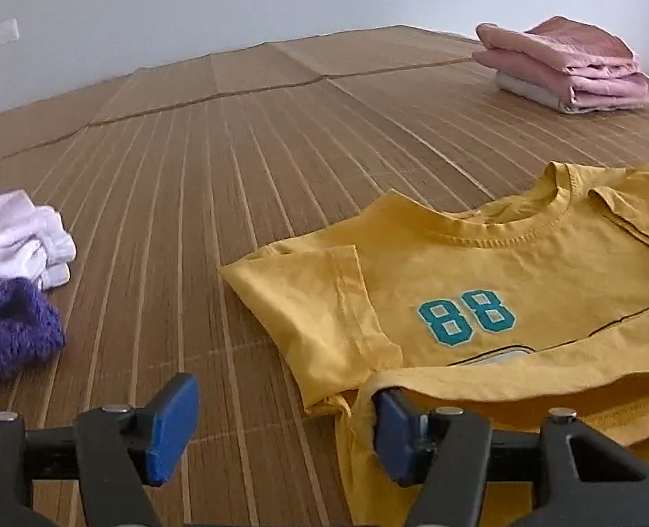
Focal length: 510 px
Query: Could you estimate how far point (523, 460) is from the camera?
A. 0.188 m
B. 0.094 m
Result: B. 0.094 m
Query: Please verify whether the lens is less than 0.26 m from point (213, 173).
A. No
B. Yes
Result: A. No
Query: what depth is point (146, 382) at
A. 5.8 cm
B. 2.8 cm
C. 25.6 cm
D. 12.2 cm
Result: C. 25.6 cm
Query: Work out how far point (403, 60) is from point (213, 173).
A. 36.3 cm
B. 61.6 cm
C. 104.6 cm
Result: B. 61.6 cm
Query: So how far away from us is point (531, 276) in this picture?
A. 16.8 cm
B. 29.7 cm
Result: B. 29.7 cm
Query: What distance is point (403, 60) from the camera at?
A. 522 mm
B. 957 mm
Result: B. 957 mm
